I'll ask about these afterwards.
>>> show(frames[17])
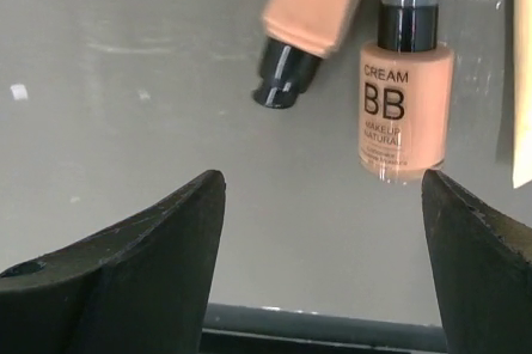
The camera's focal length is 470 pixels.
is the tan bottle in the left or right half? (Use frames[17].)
right
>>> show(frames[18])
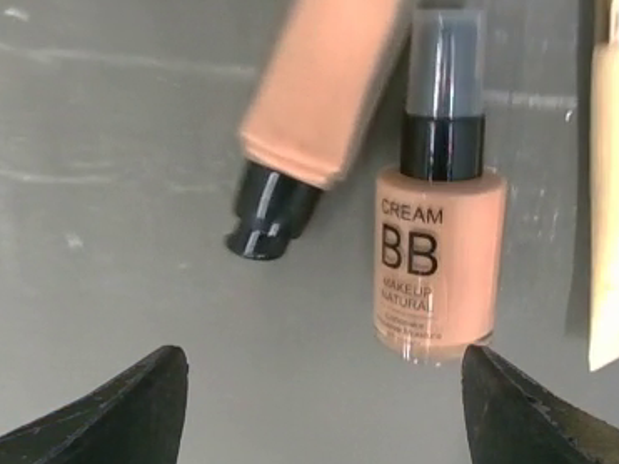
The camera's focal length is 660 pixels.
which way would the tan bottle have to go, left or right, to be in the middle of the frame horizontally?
left
